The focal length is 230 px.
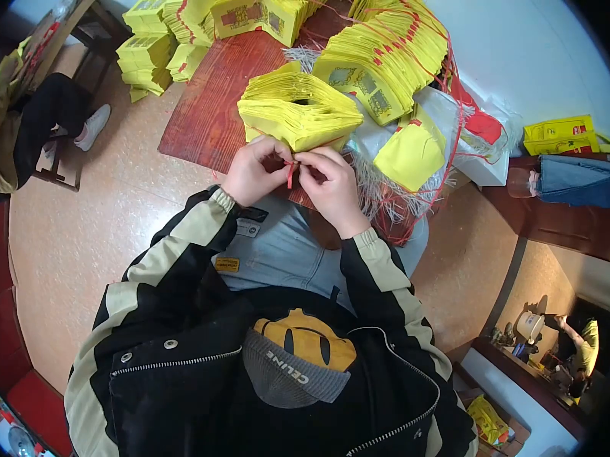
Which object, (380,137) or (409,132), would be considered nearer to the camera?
(409,132)

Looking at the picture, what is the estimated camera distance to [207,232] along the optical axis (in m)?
0.318

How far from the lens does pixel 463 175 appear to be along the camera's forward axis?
74.1 centimetres

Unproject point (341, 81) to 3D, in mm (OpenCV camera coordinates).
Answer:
(80, -304, 409)

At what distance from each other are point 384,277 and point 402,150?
0.272 meters

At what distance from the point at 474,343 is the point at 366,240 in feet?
4.861

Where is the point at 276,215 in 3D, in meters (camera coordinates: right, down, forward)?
(-0.058, -0.025, 0.467)

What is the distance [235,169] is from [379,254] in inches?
10.42

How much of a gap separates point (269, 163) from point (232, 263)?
0.677 feet

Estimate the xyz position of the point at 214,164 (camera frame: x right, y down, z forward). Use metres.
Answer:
(-0.181, -0.130, 0.433)

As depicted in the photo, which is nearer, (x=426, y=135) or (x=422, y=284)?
(x=426, y=135)

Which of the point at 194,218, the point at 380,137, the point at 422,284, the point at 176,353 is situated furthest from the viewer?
the point at 422,284

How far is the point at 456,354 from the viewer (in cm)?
111.0

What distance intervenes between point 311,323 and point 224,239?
0.179m

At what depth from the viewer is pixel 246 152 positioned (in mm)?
326

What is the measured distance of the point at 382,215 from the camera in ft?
1.610

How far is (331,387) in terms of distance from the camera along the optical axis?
205mm

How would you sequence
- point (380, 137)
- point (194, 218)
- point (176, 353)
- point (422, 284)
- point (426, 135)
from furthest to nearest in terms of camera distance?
point (422, 284) → point (380, 137) → point (426, 135) → point (194, 218) → point (176, 353)

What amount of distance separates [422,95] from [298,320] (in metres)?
0.568

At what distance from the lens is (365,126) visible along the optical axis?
1.525 feet

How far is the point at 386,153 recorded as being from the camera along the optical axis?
1.507 ft

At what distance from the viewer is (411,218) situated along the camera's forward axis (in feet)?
1.694

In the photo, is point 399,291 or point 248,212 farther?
point 248,212
